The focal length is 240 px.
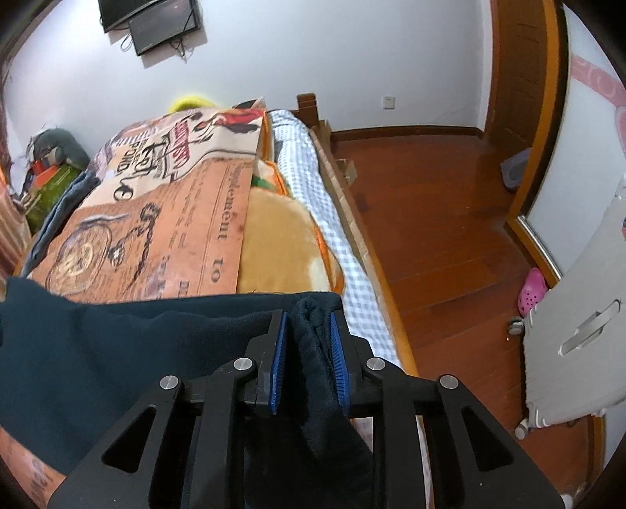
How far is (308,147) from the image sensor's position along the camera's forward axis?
55.2cm

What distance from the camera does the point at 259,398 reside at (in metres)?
0.062

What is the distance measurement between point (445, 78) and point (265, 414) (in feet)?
6.317

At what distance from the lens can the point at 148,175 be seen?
35.6 cm

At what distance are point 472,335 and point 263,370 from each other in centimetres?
76.9

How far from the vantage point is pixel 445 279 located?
0.732 metres

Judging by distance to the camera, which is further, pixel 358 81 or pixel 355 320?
pixel 358 81

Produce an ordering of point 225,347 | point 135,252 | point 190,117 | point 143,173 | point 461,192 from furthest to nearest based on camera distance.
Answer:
point 461,192
point 190,117
point 143,173
point 135,252
point 225,347

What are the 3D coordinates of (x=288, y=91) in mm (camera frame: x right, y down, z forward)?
(-101, -991, 1172)

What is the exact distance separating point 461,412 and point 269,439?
0.260 feet

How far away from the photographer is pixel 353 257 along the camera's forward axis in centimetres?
33.0

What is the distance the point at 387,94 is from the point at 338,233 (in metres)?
1.418

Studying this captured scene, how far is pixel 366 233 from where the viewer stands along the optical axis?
1.382 feet

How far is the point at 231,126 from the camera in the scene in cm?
39.6

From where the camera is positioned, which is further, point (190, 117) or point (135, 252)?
point (190, 117)

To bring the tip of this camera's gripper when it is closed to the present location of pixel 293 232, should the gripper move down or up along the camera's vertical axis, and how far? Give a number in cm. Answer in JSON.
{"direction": "up", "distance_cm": 6.4}

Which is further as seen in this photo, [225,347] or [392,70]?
[392,70]

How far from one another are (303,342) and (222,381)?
53mm

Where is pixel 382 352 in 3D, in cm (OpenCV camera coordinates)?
(8.5, 10.3, 24.4)

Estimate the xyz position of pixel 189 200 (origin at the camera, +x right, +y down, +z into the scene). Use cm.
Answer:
(-13.2, -6.7, 24.6)

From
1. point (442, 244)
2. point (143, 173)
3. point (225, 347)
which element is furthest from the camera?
point (442, 244)

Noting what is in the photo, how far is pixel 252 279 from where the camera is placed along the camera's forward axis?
0.653 feet

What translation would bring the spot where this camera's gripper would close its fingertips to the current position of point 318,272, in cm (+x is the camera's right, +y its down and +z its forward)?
(1.1, -2.4, 9.9)

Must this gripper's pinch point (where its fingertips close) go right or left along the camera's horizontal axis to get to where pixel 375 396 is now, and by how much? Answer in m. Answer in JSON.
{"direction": "right", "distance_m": 0.020}

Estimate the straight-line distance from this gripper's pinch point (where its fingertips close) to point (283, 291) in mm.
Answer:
75

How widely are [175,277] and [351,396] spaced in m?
0.181

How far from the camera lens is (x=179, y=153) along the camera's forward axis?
371mm
